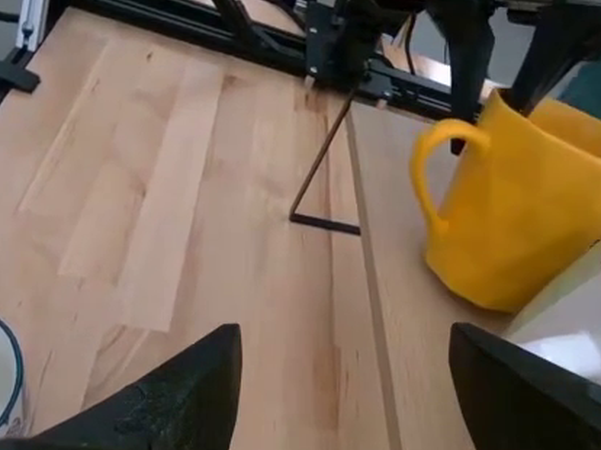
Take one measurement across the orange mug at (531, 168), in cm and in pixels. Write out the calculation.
Real size ≈ 11.3 cm
Opposite edges: (426, 259), (590, 118)
Size in the image = √((590 − 426)² + (259 − 118)²) = 216 px
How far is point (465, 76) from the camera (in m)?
0.251
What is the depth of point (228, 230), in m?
0.448
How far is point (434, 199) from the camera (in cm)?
33.6
